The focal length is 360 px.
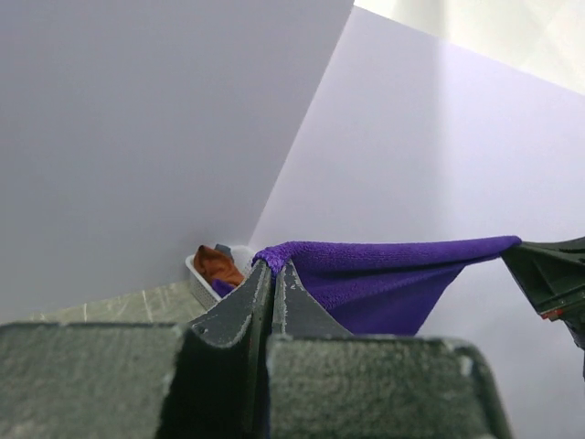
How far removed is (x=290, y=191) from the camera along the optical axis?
1.096 m

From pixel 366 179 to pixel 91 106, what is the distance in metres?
0.641

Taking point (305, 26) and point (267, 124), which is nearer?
point (305, 26)

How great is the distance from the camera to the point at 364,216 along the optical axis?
0.951 meters

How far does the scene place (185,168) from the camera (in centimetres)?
84.1

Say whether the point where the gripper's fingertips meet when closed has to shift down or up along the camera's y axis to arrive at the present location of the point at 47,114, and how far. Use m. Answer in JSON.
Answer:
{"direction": "up", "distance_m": 0.193}

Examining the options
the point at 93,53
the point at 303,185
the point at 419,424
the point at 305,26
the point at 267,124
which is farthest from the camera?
the point at 303,185

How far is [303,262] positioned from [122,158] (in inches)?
26.02

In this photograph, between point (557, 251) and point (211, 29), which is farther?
point (211, 29)

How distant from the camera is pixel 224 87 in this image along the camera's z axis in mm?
786

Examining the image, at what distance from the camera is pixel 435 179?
83.3cm

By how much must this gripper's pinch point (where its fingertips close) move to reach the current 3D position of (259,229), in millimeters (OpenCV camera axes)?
(-100, 6, 1042)

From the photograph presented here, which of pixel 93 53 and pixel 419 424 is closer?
pixel 419 424

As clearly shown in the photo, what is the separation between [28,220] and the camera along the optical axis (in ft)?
2.177

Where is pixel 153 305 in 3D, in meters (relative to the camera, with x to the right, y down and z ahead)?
(-0.372, 0.224, 0.959)

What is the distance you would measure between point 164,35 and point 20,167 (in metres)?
0.338

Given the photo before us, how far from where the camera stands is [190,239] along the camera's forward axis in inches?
39.60

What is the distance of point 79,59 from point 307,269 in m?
0.594

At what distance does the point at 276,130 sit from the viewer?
0.985 m

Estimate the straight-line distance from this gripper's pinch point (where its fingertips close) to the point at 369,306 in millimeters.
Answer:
107

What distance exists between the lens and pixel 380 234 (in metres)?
0.925

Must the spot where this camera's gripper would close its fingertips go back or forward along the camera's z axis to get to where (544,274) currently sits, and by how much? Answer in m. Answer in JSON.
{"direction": "forward", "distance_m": 0.233}

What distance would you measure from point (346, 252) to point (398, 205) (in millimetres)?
739

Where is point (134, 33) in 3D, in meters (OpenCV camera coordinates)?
(-0.266, -0.320, 0.602)

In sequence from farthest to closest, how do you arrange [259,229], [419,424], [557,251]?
[259,229] > [557,251] > [419,424]

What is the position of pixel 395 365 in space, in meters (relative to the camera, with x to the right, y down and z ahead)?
(0.009, 0.013, 0.032)

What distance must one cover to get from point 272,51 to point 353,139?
0.302 meters
